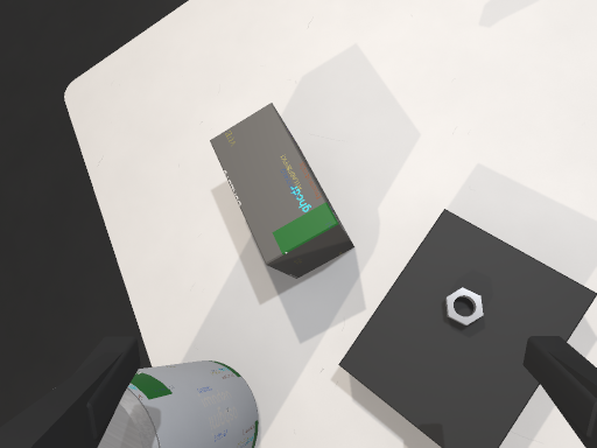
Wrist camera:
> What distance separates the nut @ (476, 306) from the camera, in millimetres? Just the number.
195
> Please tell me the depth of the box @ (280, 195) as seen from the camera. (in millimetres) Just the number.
217
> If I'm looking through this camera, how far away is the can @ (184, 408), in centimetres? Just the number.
18.1
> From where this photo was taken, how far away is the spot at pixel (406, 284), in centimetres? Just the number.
21.5
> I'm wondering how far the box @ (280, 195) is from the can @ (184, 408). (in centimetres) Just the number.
11.5
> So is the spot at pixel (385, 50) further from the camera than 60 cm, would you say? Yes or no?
no
